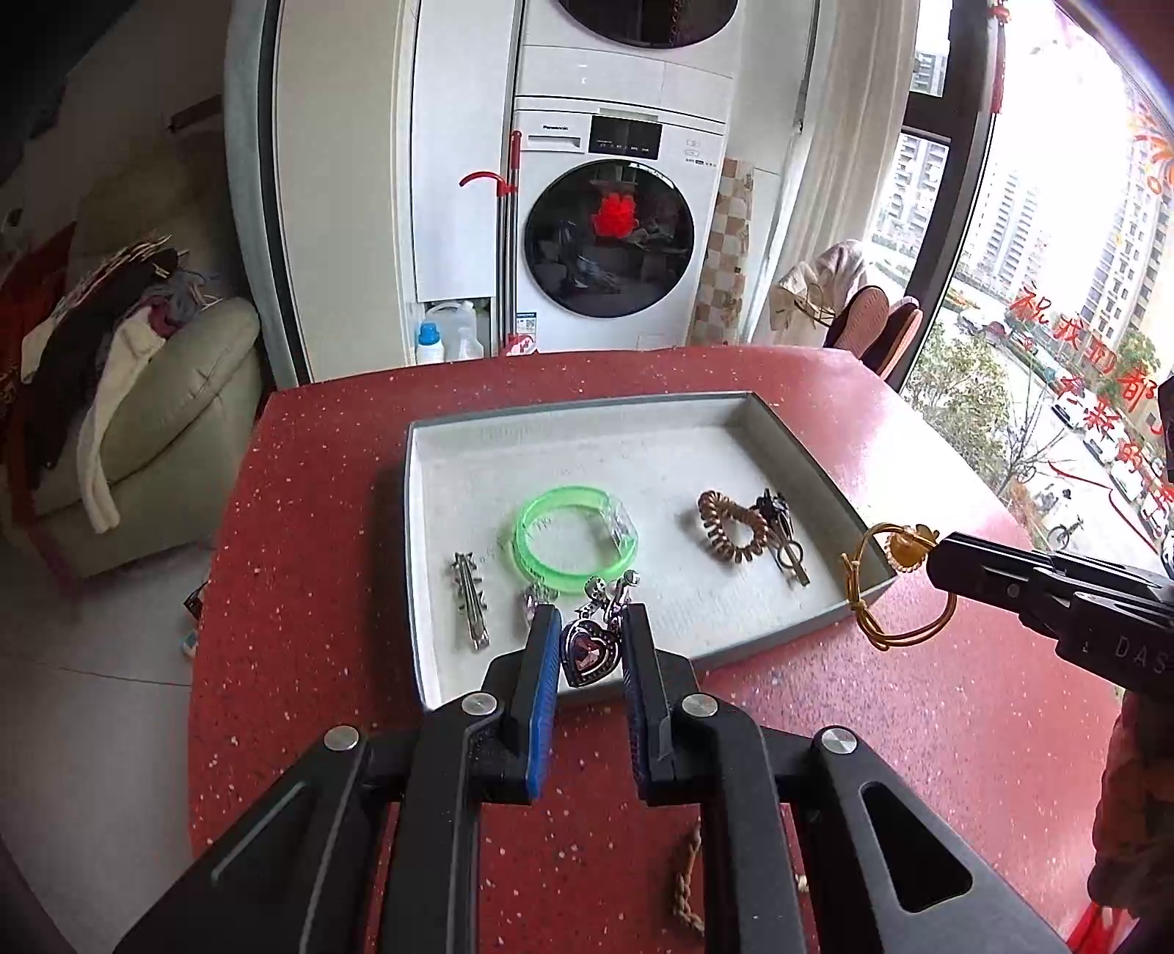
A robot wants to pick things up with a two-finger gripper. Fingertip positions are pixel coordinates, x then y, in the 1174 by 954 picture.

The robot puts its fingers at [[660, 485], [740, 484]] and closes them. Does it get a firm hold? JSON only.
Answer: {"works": false, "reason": "misses"}

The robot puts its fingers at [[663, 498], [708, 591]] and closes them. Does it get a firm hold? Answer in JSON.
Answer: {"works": false, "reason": "misses"}

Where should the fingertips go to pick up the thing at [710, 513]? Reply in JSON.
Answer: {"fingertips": [[679, 492], [779, 572]]}

